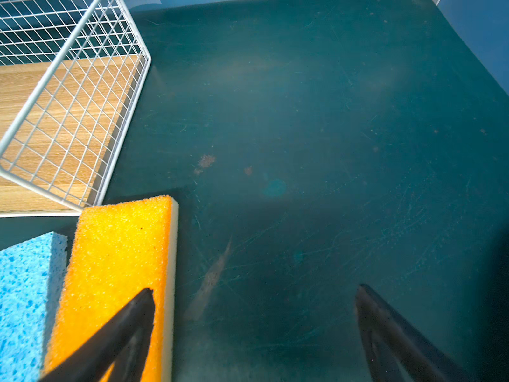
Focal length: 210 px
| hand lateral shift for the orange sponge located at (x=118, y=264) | 9.4 centimetres to the left. |
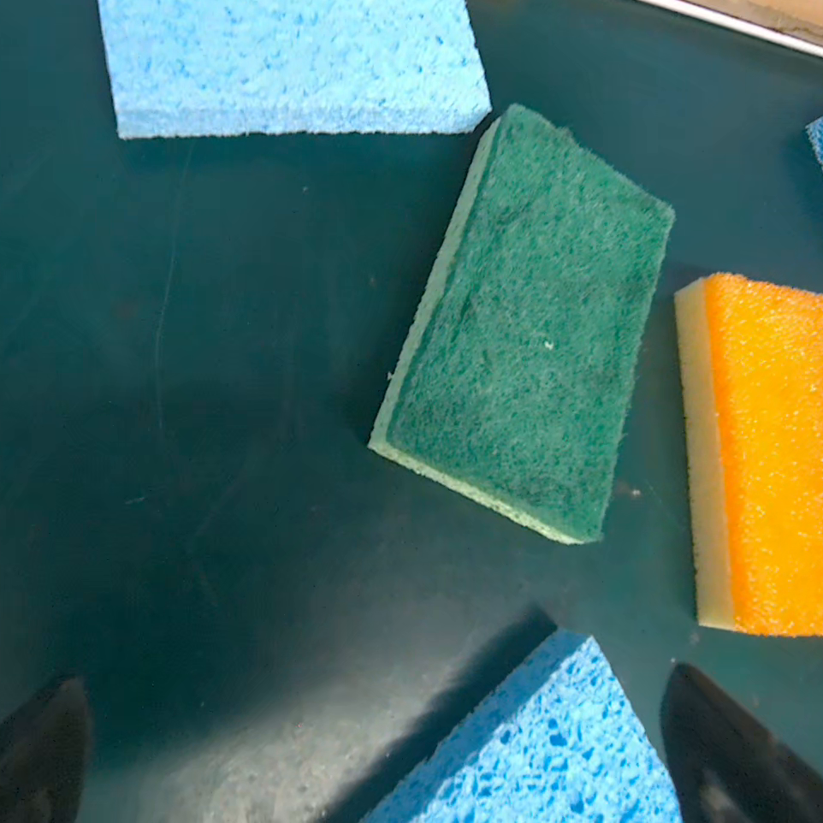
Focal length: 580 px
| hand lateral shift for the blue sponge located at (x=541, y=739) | 4.3 centimetres to the right. |
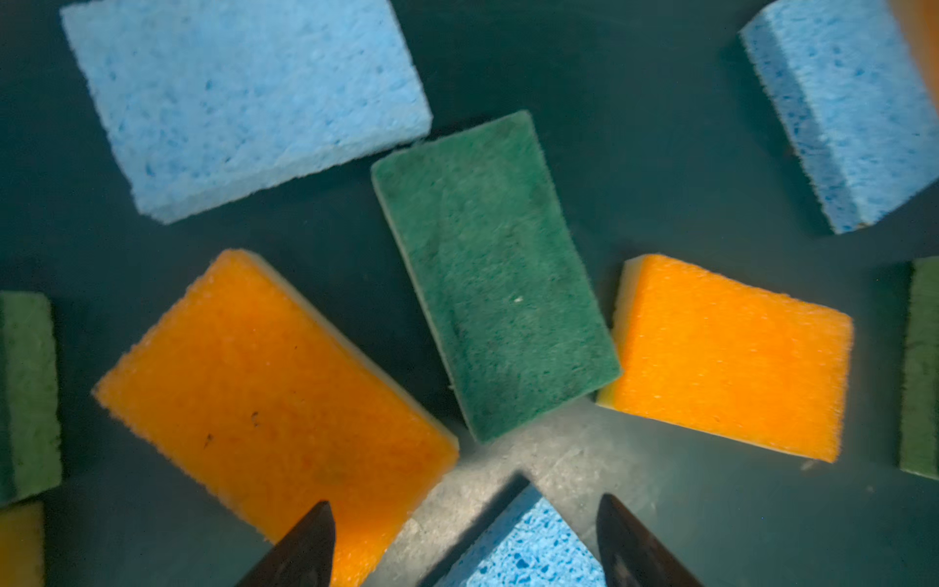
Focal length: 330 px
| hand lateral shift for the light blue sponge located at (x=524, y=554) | 2.5 centimetres to the right. |
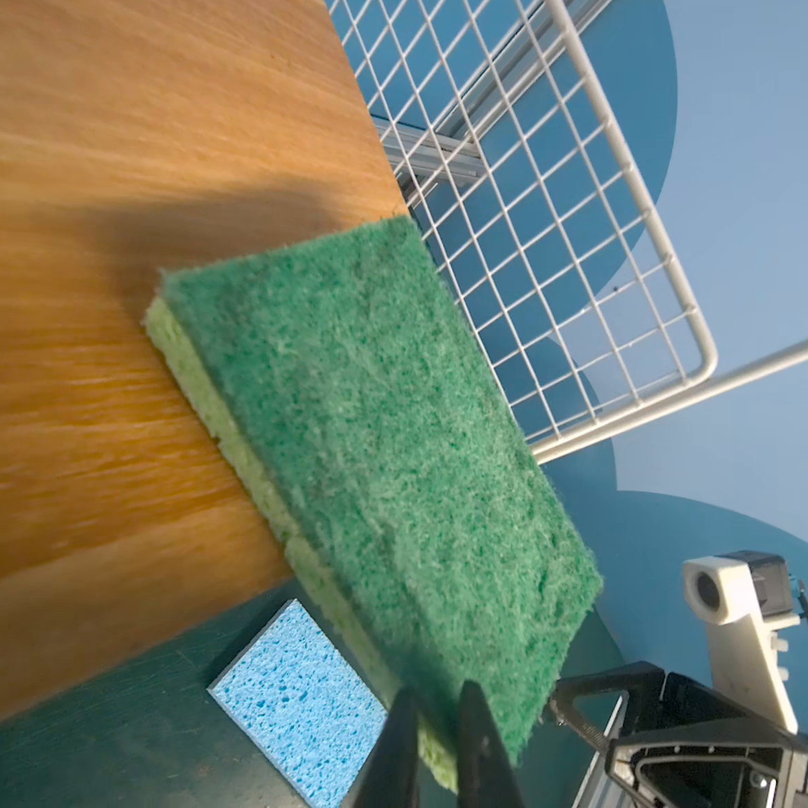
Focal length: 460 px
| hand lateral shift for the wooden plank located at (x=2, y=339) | 7.7 centimetres to the left. |
